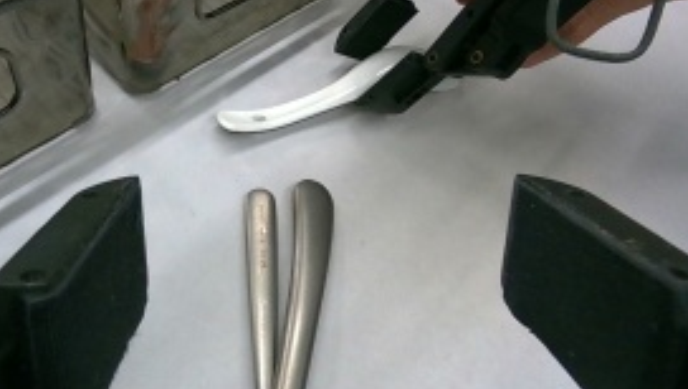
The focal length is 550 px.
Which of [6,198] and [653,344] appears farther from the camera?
[6,198]

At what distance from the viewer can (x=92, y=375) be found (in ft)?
0.247

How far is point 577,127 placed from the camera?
1.031 ft

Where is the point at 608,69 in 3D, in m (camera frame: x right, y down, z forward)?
(0.160, -0.077, 0.351)

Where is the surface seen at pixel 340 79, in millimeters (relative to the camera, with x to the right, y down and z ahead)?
(-3, -58, 276)

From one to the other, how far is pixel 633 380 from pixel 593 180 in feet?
0.772

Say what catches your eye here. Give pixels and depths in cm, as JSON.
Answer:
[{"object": "spoon", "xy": [304, 102], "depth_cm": 26.4}]

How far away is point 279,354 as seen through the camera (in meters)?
0.202

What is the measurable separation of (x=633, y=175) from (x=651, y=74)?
0.093 metres

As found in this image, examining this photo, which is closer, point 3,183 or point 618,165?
point 3,183

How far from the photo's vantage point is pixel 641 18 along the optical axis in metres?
0.389

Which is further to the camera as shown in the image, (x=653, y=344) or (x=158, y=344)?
(x=158, y=344)

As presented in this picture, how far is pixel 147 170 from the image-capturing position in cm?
22.9

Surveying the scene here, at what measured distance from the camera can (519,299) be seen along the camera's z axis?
0.335 feet

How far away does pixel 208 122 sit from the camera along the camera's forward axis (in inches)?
9.90

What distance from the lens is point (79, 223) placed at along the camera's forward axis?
0.079 m

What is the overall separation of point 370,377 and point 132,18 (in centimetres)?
16.7

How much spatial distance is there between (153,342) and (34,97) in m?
0.103
